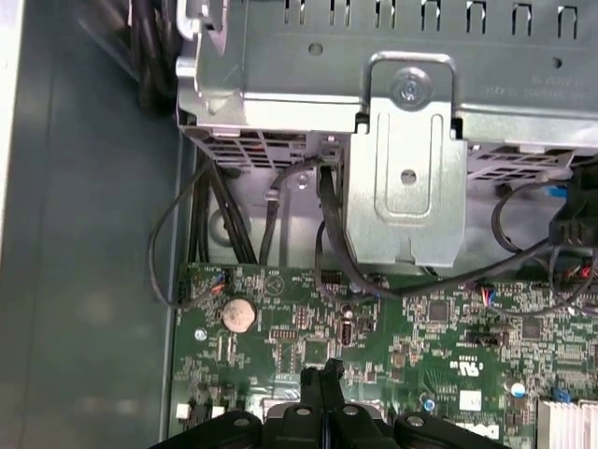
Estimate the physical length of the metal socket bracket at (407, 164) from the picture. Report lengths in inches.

~3.4 in

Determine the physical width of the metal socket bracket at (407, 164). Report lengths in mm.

~48 mm

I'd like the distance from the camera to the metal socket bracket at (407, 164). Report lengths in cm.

~15.2 cm

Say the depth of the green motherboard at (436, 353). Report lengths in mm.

~230 mm

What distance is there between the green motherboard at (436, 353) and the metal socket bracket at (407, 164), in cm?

~13.6 cm

